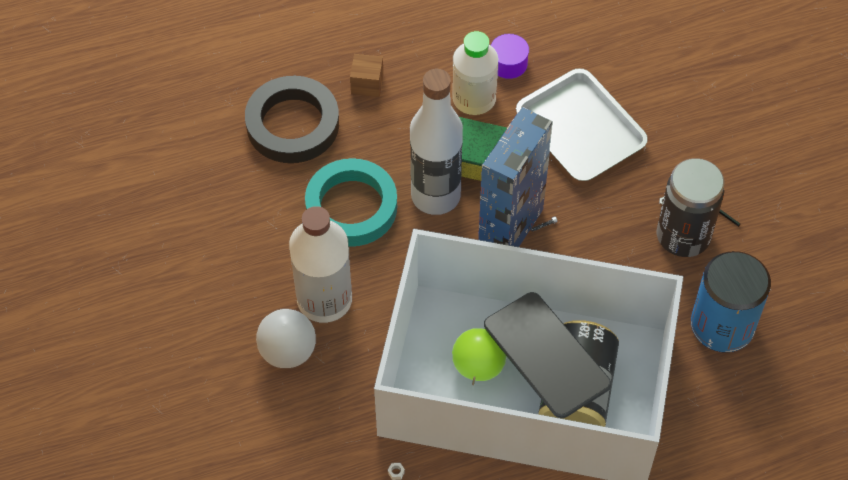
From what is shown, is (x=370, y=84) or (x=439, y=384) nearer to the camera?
(x=439, y=384)

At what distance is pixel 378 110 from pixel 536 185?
268 mm

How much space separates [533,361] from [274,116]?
0.49 metres

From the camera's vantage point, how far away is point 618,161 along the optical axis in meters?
2.01

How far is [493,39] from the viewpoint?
2.12 meters

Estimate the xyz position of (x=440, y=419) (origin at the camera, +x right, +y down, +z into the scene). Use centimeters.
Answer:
(1.8, 19.2, 176.9)

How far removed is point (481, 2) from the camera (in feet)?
7.07

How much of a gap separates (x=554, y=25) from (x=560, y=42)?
0.093 feet

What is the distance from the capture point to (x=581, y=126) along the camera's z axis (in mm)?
2050

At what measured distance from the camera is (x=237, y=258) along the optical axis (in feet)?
6.42

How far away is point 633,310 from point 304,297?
37.3cm

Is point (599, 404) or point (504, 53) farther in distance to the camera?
point (504, 53)

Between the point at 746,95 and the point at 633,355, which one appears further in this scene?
the point at 746,95

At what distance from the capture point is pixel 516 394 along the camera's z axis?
1863mm

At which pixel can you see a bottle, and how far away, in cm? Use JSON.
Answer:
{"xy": [475, 75], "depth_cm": 199.5}

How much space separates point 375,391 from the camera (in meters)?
1.74

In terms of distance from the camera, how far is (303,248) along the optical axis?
1800 mm

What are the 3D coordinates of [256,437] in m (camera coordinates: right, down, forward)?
(-0.186, 0.219, 1.840)
